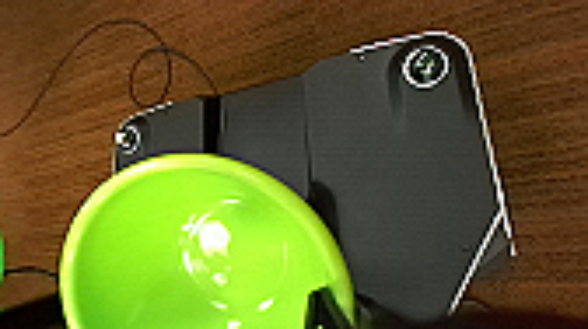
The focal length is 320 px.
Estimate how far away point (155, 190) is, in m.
0.158
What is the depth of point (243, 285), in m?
0.166
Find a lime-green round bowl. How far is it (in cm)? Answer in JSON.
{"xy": [201, 250], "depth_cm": 17.4}
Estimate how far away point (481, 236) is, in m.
0.358
